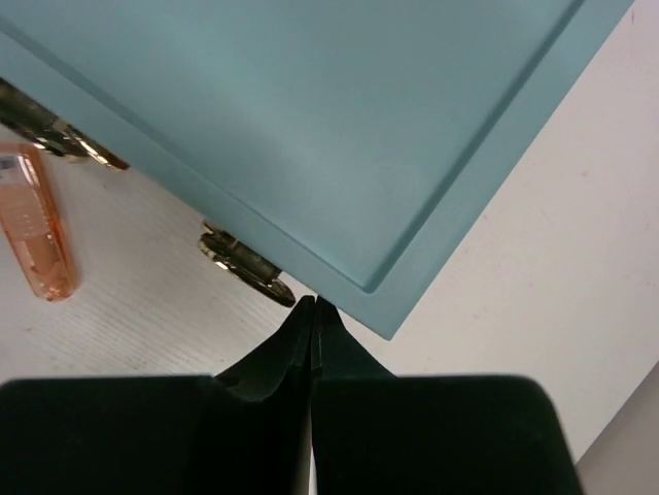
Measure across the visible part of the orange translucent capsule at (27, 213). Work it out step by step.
True size ≈ 8.6 cm
Edge pixels: (6, 144), (54, 300)
Size in the image = √((54 - 6)² + (300 - 144)²) = 163 px
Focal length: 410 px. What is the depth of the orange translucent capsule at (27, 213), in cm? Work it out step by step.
Depth = focal length · true size / size in the image = 410 · 8.6 / 163 = 21.6 cm
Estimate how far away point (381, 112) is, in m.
0.11
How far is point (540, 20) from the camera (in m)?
0.12
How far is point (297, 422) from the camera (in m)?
0.05
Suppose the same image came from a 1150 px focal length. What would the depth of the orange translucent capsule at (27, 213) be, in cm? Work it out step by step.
Depth = focal length · true size / size in the image = 1150 · 8.6 / 163 = 60.7 cm
